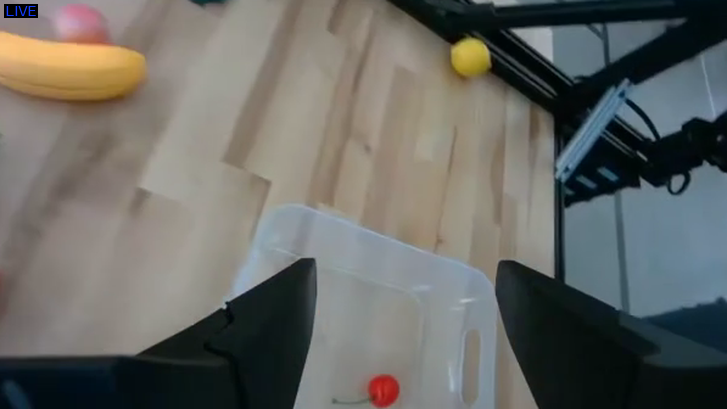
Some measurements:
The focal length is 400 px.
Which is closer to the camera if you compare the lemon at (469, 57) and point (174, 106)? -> Point (174, 106)
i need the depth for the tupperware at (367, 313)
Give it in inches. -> 13.4 inches
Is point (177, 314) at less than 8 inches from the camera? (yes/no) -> No
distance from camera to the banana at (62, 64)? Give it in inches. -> 9.9 inches
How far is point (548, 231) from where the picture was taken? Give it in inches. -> 19.7 inches
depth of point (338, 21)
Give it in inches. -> 16.6 inches
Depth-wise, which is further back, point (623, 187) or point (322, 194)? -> Point (623, 187)
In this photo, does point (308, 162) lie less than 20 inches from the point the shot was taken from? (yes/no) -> Yes
